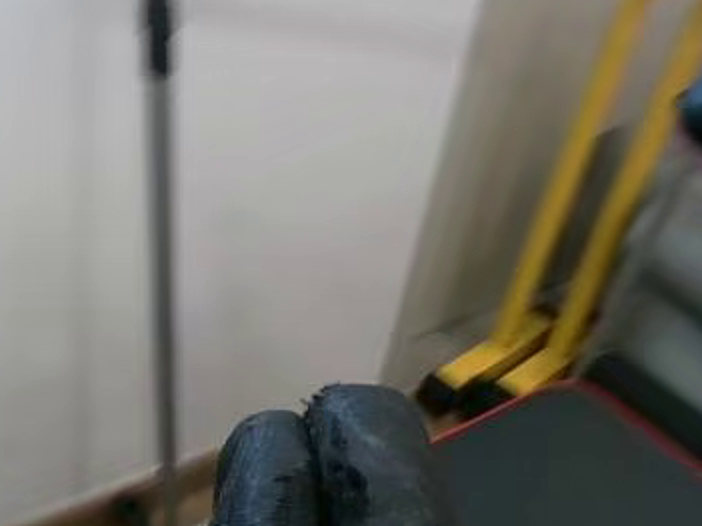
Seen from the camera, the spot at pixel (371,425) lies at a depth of 8.4 cm.
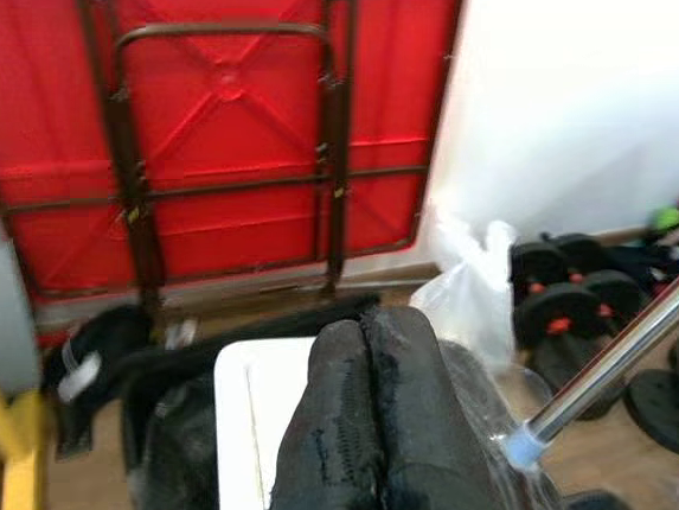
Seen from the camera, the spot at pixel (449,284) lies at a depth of 112.3 cm.
